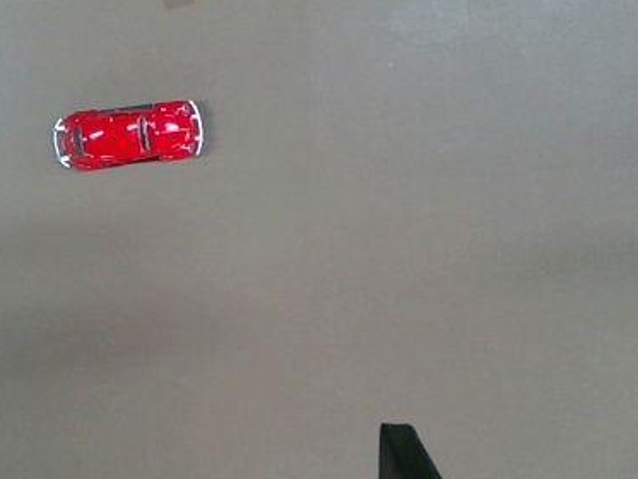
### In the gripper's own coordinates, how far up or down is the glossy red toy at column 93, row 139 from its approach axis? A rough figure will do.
up: 7 centimeters

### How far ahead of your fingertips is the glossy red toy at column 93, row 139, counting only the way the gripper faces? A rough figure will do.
36 centimeters

